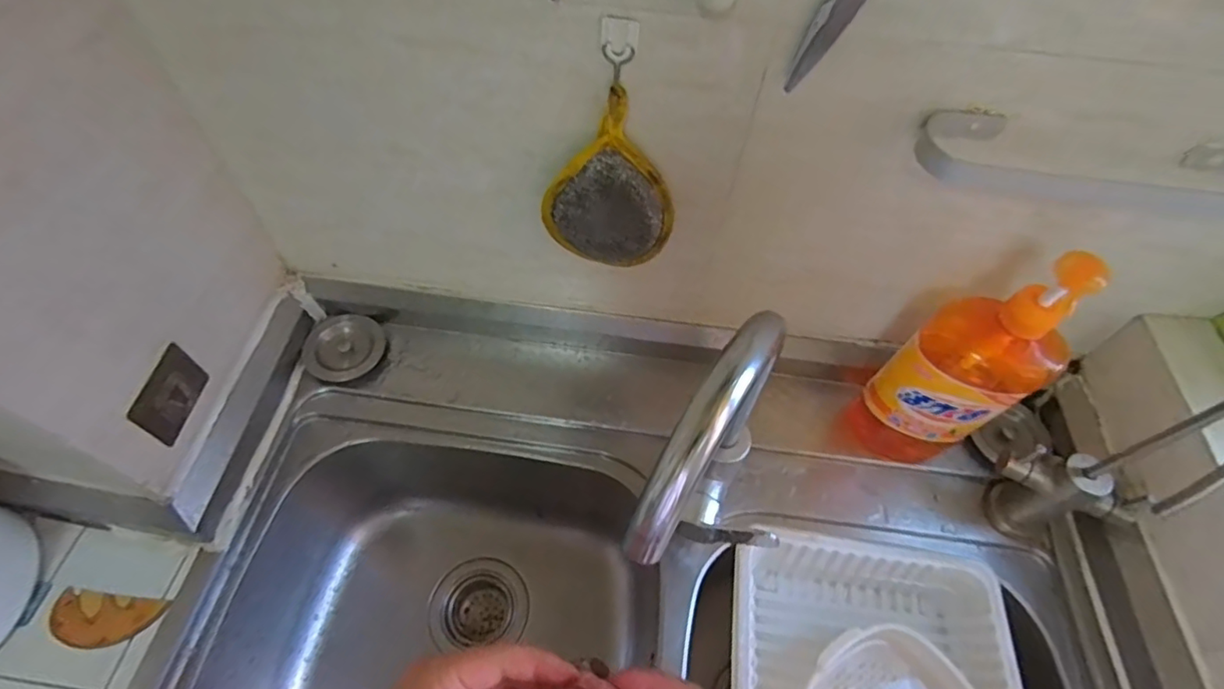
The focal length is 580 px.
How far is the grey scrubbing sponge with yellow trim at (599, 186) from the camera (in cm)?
46.0
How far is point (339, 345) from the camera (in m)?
0.627
